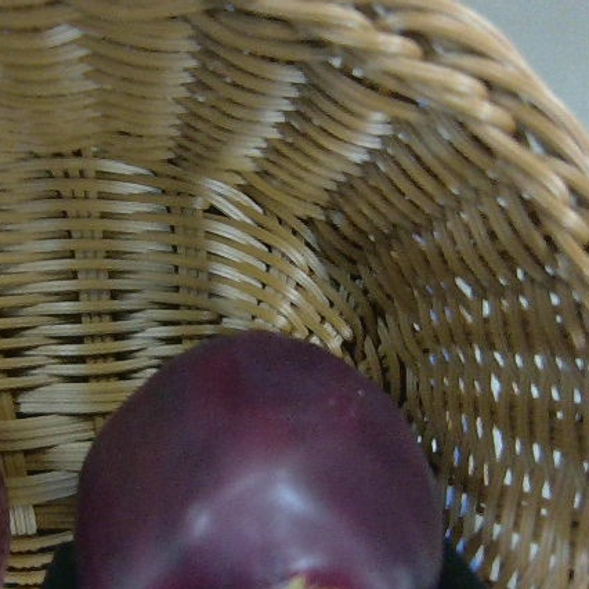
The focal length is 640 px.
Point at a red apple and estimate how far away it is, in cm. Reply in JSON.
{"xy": [260, 505], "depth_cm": 10.6}
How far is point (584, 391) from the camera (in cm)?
14.1
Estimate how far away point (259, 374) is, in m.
0.123
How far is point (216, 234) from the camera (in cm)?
17.8
